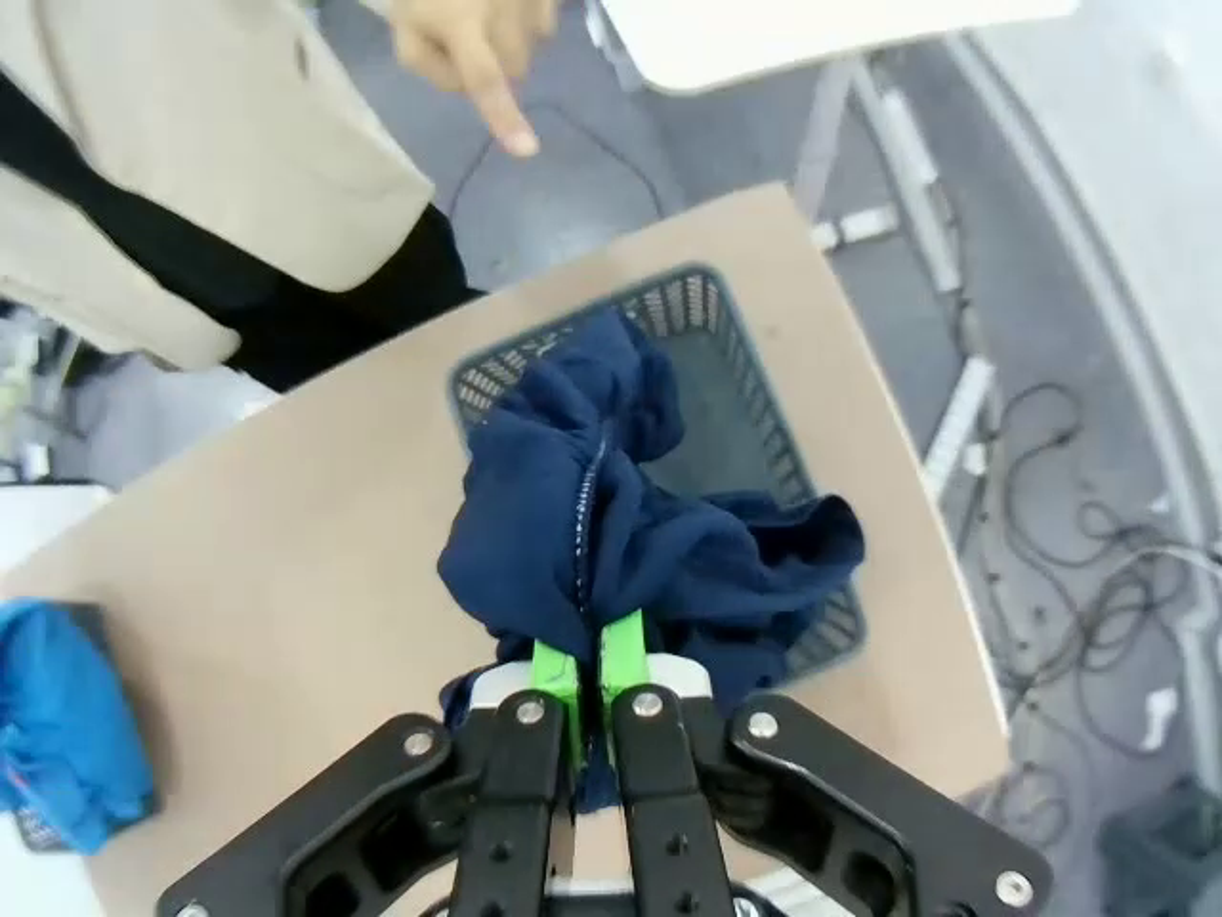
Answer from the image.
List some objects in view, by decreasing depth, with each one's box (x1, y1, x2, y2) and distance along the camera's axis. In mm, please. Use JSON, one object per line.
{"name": "black cable", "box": [932, 180, 1190, 850], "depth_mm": 1309}
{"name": "black cable", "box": [1022, 701, 1100, 875], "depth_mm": 1268}
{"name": "white table", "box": [588, 0, 1077, 497], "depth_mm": 647}
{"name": "gray plastic basket", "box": [451, 266, 865, 678], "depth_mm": 591}
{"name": "bright blue cloth", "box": [0, 600, 153, 854], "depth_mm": 523}

